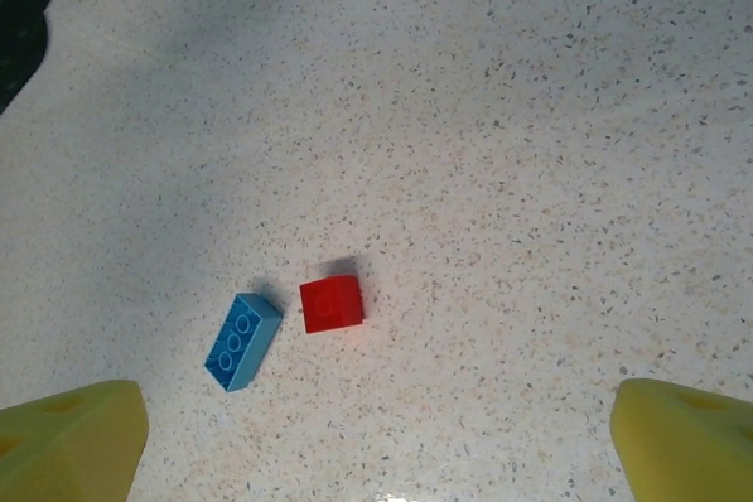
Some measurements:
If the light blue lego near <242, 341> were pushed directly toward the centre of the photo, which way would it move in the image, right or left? right
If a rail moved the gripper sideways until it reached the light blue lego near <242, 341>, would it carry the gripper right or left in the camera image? left
